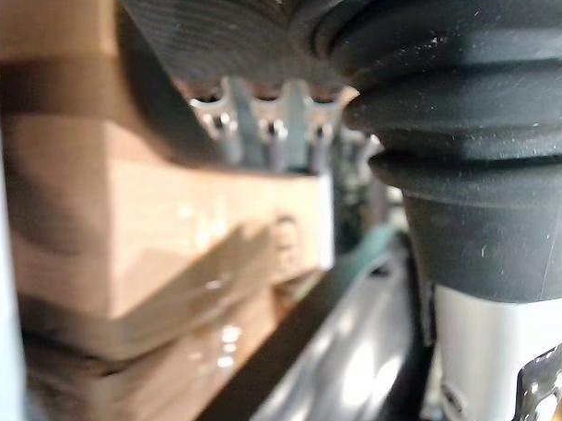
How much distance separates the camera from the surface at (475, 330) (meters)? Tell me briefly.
It's about 0.071 metres away.
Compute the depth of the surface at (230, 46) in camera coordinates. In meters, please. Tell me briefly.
Depth: 0.079 metres.
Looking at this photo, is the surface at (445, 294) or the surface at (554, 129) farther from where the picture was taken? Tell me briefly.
The surface at (445, 294), it's more distant.
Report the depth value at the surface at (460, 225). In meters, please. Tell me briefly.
Roughly 0.061 metres.
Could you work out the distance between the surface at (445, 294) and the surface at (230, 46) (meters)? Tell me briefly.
I'd say 0.089 metres.
